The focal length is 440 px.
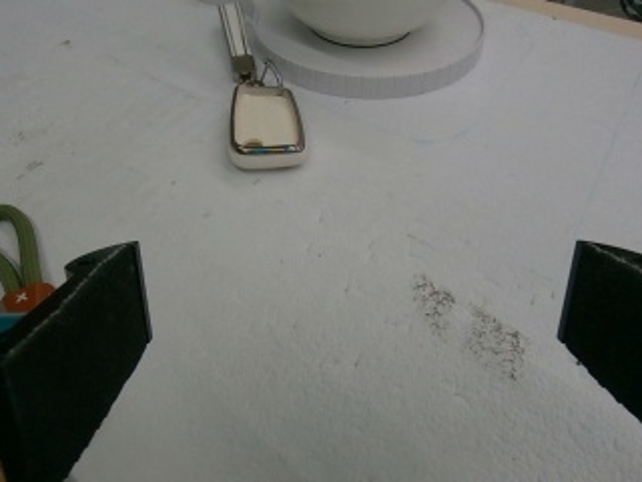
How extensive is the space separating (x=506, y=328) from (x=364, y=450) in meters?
0.07

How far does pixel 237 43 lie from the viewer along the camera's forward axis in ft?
0.99

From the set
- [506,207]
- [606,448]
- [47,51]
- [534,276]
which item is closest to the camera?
[606,448]

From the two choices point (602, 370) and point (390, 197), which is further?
point (390, 197)

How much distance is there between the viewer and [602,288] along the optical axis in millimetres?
86

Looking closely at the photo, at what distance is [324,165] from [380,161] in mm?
31

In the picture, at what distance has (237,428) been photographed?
5.93 inches

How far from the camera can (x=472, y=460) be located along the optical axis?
0.14 meters

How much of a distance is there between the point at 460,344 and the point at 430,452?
0.142 feet

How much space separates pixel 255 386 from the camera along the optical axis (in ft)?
0.53

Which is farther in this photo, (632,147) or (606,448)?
(632,147)

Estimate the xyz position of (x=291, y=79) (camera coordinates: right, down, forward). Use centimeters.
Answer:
(-1.9, -10.7, 28.7)

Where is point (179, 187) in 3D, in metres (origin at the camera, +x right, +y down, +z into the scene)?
(-0.074, -0.028, 0.226)

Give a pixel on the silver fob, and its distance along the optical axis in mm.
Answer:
(263,125), 238 mm

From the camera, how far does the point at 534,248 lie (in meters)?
0.20

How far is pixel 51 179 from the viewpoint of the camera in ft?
0.75

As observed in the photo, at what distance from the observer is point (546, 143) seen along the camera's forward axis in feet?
0.82

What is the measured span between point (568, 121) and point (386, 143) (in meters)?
0.11
